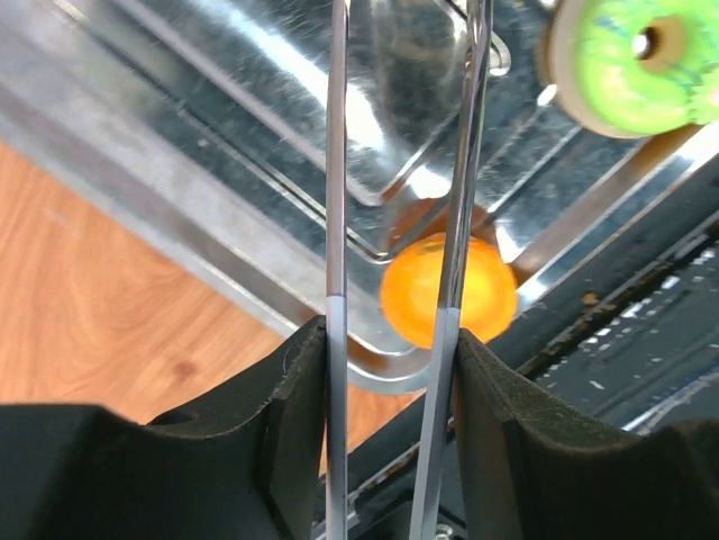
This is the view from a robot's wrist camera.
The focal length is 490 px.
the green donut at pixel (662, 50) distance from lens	16.9 cm
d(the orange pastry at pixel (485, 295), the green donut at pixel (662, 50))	11.7 cm
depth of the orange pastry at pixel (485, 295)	21.9 cm
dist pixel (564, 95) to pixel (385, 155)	8.0 cm
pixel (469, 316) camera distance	22.7 cm
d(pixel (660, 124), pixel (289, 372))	16.2 cm
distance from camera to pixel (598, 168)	21.2 cm
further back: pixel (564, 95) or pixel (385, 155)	pixel (385, 155)
